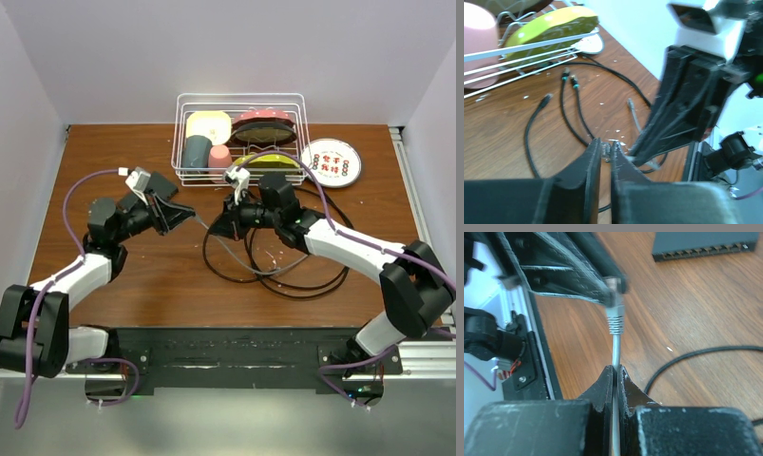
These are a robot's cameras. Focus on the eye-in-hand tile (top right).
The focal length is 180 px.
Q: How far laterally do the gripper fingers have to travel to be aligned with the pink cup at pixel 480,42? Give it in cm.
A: 17.7 left
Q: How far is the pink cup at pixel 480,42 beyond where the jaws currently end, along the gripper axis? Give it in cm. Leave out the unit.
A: 15.8
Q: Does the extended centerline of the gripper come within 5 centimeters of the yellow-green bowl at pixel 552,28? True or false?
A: False.
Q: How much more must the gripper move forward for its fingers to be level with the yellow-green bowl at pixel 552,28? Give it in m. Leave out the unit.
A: 0.197
